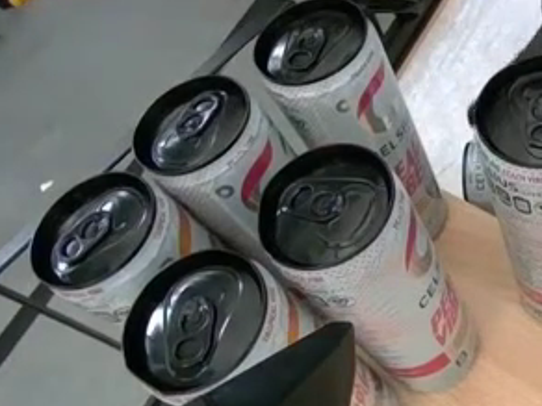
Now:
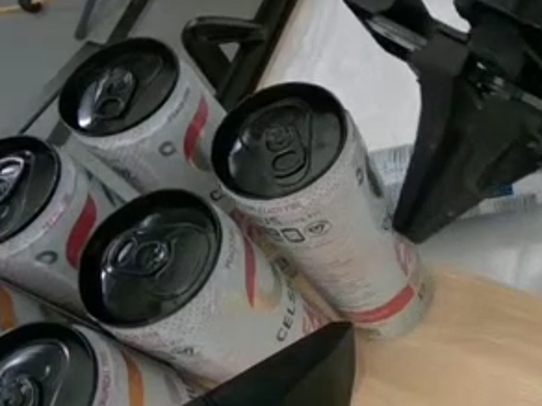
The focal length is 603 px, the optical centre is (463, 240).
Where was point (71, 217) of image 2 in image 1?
[251, 158]
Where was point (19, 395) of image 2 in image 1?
[196, 313]
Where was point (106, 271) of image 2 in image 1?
[282, 212]
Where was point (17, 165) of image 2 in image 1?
[211, 103]
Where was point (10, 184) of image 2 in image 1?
[203, 119]
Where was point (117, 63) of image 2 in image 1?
[311, 19]
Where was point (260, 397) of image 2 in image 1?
on the gripper
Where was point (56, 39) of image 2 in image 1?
out of view
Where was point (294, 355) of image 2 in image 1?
on the gripper
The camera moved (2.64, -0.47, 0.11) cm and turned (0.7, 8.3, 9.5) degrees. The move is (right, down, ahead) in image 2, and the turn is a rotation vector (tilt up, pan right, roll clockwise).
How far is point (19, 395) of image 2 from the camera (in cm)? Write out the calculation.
Match in image 1: (196, 313)
Lens distortion: too large to triangulate
Depth ≈ 18.9 cm
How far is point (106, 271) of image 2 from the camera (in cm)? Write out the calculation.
Match in image 1: (282, 212)
Lens distortion: small
Corrected for the turn = (282, 212) rotated by (-0.7, -8.3, -9.5) degrees = (180, 257)
Shift in x = 180 − 106 = 74 px
Pixels from centre = 180 − 463 = -283 px
Depth = (focal length × move right − pixels from centre × move ahead) ÷ shift = (603 × 2.64 − (-283) × 0.11) ÷ 74 = (1591.92 − (-31.13)) ÷ 74 = 1623.05 ÷ 74 = 21.9 cm
